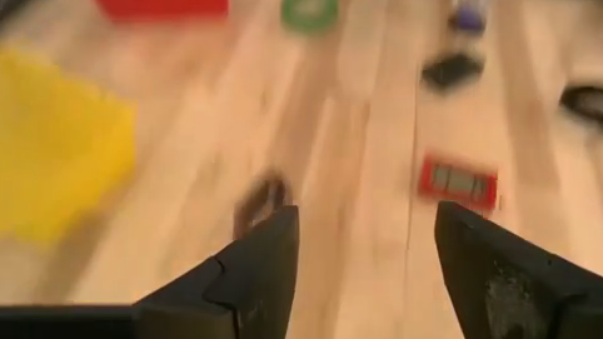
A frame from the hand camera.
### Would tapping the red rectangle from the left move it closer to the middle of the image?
No.

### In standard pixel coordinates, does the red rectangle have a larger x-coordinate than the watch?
Yes.

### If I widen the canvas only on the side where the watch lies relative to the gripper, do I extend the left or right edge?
Left.

